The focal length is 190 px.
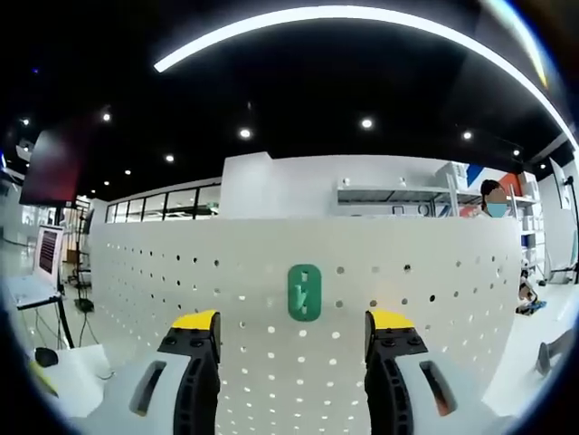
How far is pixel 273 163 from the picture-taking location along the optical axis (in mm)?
2871

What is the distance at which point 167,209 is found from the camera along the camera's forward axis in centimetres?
387.3

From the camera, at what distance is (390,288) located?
4.86 inches

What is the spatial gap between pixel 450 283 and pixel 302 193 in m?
2.620

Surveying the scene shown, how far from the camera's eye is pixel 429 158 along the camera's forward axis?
7.961 ft

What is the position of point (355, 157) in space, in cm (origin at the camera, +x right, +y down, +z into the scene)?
(94.1, -100.8, 265.1)

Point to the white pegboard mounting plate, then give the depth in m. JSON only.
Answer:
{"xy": [435, 273], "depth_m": 0.116}

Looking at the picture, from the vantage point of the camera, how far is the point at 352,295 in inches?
5.08

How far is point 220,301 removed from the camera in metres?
0.151

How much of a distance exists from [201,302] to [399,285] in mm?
171

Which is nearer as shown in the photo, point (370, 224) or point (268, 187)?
point (370, 224)

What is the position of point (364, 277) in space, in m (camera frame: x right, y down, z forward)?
(0.052, 0.039, 0.129)

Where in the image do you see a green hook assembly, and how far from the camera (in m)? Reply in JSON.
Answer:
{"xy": [304, 291], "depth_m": 0.136}

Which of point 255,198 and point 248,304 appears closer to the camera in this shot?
point 248,304

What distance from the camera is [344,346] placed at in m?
0.123

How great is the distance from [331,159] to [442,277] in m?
2.830

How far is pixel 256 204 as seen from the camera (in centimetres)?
264.2

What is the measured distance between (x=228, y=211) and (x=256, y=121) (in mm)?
1386

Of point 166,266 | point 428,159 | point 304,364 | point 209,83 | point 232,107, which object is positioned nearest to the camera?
point 304,364
